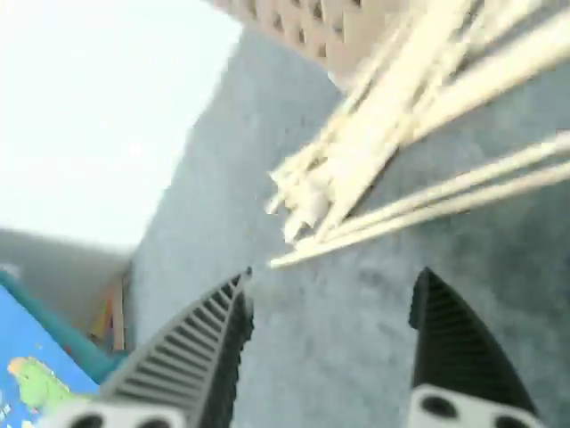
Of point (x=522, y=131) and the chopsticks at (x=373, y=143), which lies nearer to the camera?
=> Point (x=522, y=131).
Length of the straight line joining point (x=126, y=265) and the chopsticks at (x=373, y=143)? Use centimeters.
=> Approx. 42.4 cm.
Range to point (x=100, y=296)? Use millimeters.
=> Approx. 554 mm.
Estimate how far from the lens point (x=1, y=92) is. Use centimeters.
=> Approx. 37.6 cm.
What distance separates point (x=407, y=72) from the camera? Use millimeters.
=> Approx. 212 mm.
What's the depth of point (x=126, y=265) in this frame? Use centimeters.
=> Approx. 53.7 cm.
